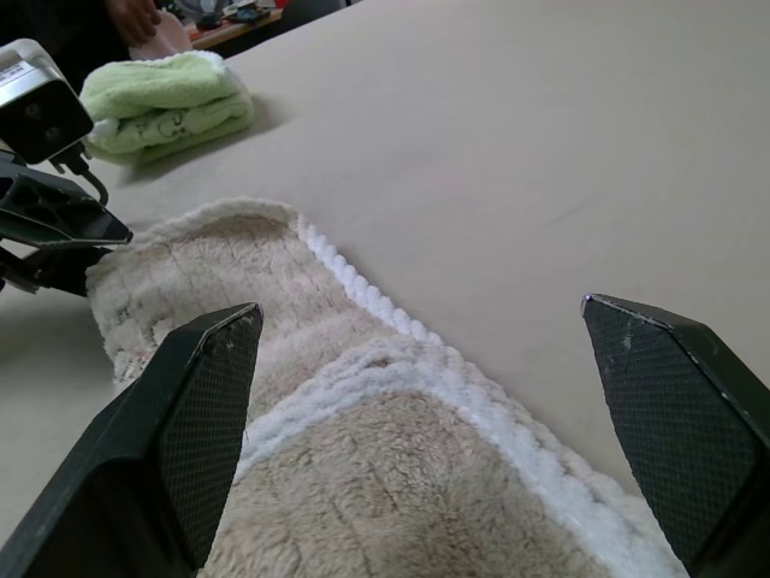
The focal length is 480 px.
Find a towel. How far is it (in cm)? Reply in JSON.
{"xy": [153, 108], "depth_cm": 38.7}
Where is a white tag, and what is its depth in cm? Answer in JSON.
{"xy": [22, 71], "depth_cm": 22.1}
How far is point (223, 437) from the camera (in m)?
0.077
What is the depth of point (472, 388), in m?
0.131
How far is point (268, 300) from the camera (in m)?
0.197
